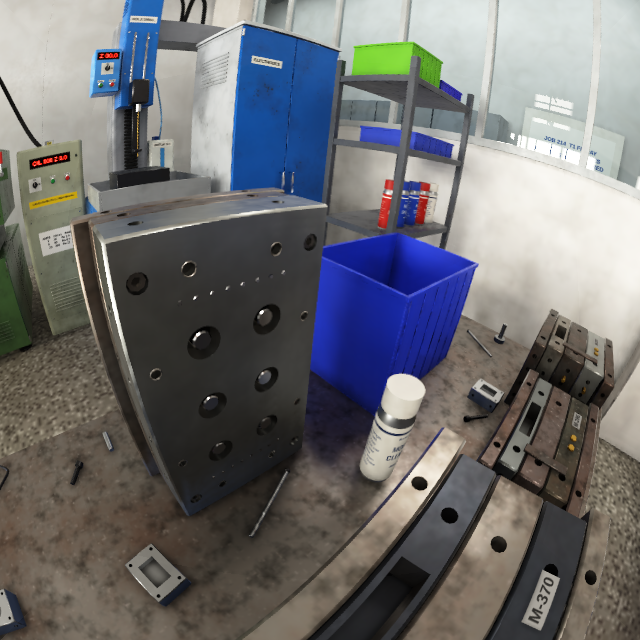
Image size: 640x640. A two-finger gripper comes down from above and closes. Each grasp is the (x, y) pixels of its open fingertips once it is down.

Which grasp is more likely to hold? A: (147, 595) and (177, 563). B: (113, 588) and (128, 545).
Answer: A

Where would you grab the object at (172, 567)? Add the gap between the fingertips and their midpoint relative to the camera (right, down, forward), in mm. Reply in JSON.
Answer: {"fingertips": [[141, 592], [178, 561]], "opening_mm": 81, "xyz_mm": [-237, 381, 344]}

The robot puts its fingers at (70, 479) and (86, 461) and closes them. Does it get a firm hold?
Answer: No

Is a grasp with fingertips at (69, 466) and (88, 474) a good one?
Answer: Yes

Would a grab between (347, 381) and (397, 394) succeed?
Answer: No

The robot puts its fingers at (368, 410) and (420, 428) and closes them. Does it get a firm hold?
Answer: No

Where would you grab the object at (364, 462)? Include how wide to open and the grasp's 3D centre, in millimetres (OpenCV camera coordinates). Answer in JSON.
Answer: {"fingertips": [[376, 394], [425, 410]], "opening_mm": 80, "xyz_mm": [124, 126, 485]}

